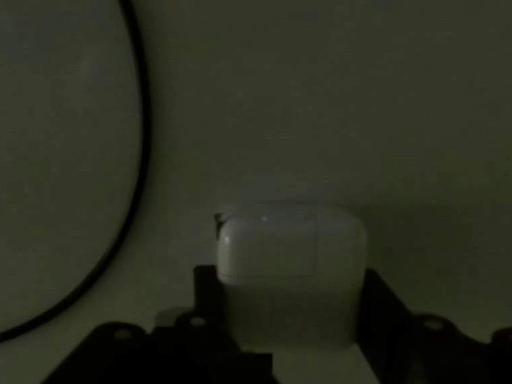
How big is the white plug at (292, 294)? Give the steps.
Real size ≈ 4.6 cm
Endpoints: (292, 204), (292, 348)
Size in pixels = 348 - 204 = 144 px
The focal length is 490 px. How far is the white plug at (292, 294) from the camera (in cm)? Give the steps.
Depth = focal length × real size / size in pixels = 490 × 4.6 / 144 = 15.7 cm
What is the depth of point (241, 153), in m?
0.171
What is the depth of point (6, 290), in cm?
18.9
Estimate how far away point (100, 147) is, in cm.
16.8
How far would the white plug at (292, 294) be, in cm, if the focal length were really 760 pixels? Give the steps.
Depth = focal length × real size / size in pixels = 760 × 4.6 / 144 = 24.3 cm
